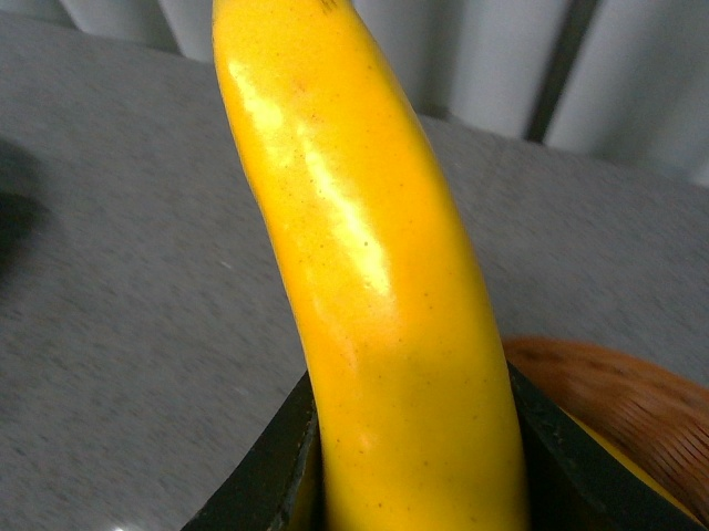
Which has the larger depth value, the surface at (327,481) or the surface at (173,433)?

The surface at (173,433)

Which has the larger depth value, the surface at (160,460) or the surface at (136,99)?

The surface at (136,99)

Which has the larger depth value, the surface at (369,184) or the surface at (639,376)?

The surface at (639,376)

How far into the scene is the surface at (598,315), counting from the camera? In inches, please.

11.2 in

